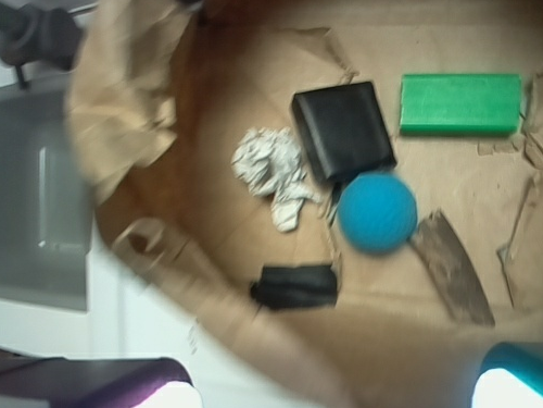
From this vantage point, how far off is the green block near column 441, row 103, in inches?
7.1
width check, the blue ball near column 376, row 212 vs 3.4 in: is it wider
No
How much distance separates the camera from the blue ball near column 376, row 212, in inches?
6.6
Does the green block near column 441, row 103 measure less than 1.9 in from side to side?
Yes
Estimate the distance that separates the blue ball near column 376, row 212 and the green block near column 441, row 103. (Unit: inches)
2.7
Along whichever side is longest, how long is the green block near column 441, row 103, in inches?
2.3
